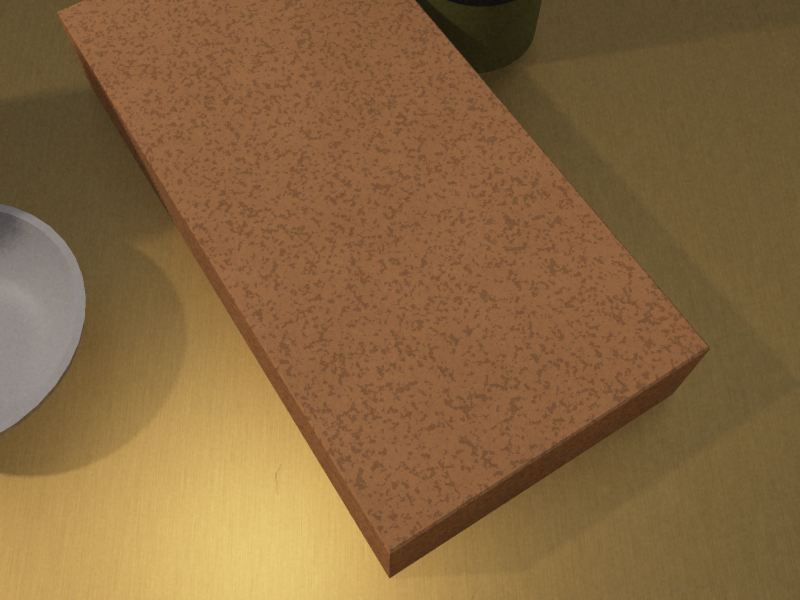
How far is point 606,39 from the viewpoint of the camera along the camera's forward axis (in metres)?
0.403

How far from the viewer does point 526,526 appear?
307 mm

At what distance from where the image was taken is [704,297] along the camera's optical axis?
346 millimetres

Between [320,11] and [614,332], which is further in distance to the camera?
[320,11]

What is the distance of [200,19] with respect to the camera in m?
0.347

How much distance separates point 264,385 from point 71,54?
181mm

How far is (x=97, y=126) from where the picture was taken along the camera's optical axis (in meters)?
0.378

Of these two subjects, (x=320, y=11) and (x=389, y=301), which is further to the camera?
(x=320, y=11)

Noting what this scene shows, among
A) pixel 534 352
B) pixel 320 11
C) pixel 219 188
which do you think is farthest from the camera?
pixel 320 11

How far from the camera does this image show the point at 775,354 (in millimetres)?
336

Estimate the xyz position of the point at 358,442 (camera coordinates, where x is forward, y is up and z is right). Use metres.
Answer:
(0.273, -0.043, -0.013)

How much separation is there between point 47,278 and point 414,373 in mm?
146

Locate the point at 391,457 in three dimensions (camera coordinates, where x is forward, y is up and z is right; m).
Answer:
(0.271, -0.048, -0.003)

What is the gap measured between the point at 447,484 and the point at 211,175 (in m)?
0.136

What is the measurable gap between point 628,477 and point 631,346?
0.178ft

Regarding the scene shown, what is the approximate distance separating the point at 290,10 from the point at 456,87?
74 mm

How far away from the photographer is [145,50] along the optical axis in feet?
1.114

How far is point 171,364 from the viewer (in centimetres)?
33.1

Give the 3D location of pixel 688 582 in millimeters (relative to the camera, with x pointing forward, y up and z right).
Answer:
(299, -94, 96)

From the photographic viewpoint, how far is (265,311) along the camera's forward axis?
0.292 m

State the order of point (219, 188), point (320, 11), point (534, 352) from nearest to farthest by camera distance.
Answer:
point (534, 352) → point (219, 188) → point (320, 11)

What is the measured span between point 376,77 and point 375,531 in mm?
167
